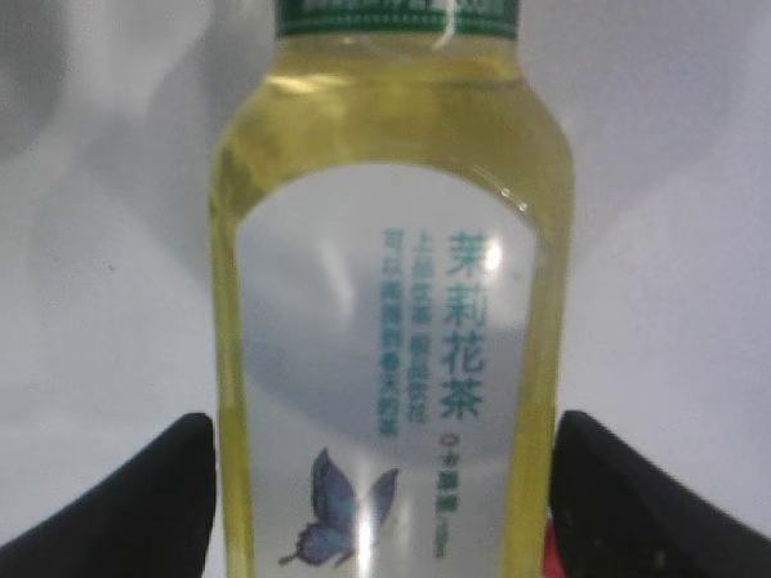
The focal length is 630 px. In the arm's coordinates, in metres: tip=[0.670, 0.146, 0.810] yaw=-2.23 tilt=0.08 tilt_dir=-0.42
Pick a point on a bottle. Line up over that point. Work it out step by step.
Bottle: pixel (391, 199)
Where the gripper would land: (382, 456)
Error right in the picture ≈ 0.000 m
Error up in the picture ≈ 0.052 m
Picture right, in the arm's axes = (cos(yaw), sin(yaw)) = (cos(-2.23), sin(-2.23)) = (-0.612, -0.790)
Picture up, in the arm's axes = (-sin(yaw), cos(yaw)) = (0.790, -0.612)
Move = error right × picture right + error up × picture up = 0.000 × (-0.612, -0.790) + 0.052 × (0.790, -0.612) = (0.041, -0.032) m
New position = tip + move = (0.670, 0.146) + (0.041, -0.032) = (0.711, 0.114) m
Length of the move = √(0.041² + (-0.032)²) = 0.052 m
Lined up already (within 0.02 m)? 0.052 ≥ 0.02, so no
